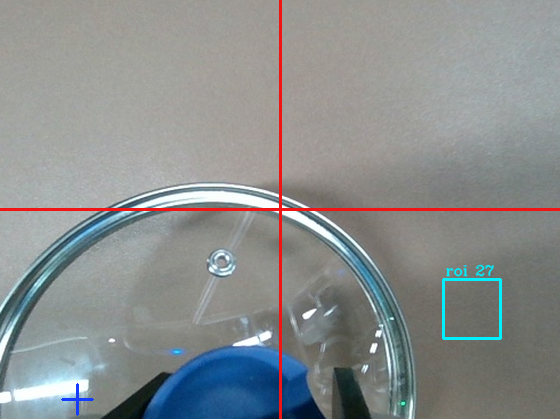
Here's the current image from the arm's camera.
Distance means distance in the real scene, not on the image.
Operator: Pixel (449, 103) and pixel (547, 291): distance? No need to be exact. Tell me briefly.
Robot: Straight-line distance, pixel (449, 103) to pixel (547, 291): 11 centimeters.
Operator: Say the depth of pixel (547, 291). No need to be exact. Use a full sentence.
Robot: Pixel (547, 291) lies at roughly 23 centimeters from the camera.
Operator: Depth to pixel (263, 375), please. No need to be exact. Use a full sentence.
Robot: The camera depth at pixel (263, 375) is 13 centimeters.
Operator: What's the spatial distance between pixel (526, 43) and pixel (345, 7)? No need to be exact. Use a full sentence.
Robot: Between pixel (526, 43) and pixel (345, 7), the distance is 9 centimeters.
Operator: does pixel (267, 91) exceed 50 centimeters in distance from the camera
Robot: No.
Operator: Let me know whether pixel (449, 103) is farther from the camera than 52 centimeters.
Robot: No.
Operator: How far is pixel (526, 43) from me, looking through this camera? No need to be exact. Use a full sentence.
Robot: The camera is separated from pixel (526, 43) by 23 centimeters.
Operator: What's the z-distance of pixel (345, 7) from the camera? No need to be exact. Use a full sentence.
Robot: Pixel (345, 7) lies at roughly 23 centimeters from the camera.
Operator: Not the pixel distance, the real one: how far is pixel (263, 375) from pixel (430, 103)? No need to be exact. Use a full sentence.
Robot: Measured point to point, pixel (263, 375) and pixel (430, 103) are 17 centimeters apart.
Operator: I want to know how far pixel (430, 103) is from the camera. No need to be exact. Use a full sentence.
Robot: As far as I can tell, pixel (430, 103) is 23 centimeters from the camera.
